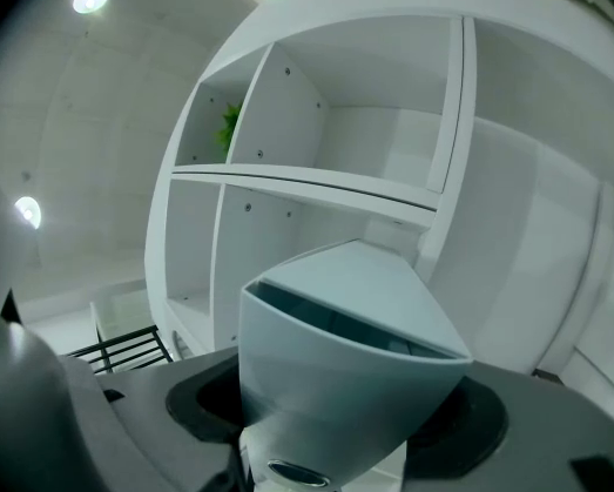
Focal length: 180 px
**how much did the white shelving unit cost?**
i can't tell its price from a photo.

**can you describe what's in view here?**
a gripper is holding a pale blue object with a pointed, wedge-like shape in front of a white shelving unit with open compartments. there's something green and leafy in one of the upper compartments. bright lights and a black rack show up off to the left.

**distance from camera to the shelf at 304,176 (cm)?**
approx. 20.1 centimeters

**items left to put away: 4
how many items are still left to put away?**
4 items

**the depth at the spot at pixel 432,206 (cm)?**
approx. 13.0 centimeters

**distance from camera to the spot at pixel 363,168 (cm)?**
approx. 39.3 centimeters

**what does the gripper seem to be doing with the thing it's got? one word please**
holding

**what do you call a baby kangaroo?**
a joey

